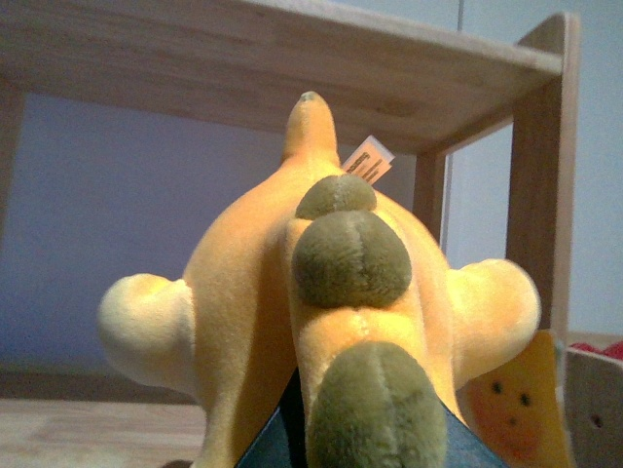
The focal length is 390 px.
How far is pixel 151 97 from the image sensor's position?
0.463m

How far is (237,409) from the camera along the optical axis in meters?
0.108

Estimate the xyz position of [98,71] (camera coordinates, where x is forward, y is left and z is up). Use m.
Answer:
(0.406, 0.225, 0.176)

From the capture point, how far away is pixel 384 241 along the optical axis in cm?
7.1

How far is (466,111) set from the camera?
0.418m

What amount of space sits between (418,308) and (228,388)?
0.065 meters

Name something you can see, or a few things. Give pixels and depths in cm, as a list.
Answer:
- orange-yellow plush toy [322,323]: 6.7 cm
- wooden shelf board [292,67]: 35.9 cm

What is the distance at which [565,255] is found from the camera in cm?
32.5

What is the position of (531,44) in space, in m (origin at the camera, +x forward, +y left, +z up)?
(0.369, -0.213, 0.186)

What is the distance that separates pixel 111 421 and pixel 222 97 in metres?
0.374

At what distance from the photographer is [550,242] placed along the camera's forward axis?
328 mm

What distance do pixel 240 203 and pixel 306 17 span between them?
0.203 m

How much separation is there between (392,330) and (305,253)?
0.067ft

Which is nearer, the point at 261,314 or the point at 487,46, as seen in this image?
the point at 261,314

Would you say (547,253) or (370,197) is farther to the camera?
(547,253)

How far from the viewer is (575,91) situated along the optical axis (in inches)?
13.08

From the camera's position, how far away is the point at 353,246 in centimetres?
6.9
